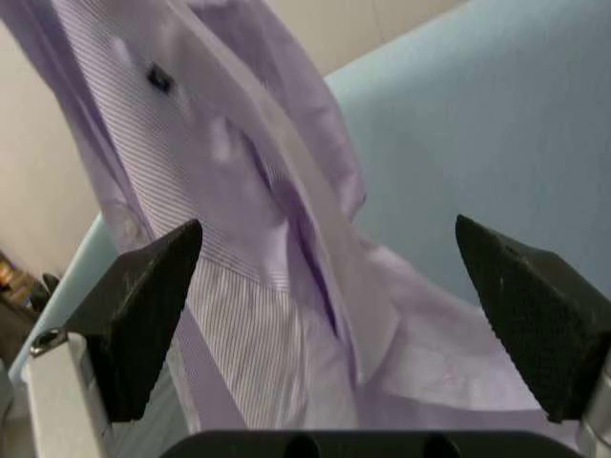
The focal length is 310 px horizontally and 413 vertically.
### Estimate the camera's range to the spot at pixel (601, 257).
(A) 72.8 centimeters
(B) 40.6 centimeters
B

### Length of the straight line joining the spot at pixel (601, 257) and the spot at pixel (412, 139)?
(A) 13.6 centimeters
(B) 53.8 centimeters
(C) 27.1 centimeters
C

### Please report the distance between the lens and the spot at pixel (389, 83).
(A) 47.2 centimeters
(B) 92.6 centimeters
A

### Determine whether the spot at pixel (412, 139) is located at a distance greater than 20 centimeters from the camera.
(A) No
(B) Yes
B

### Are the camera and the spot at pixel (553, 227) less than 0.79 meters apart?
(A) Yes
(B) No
A

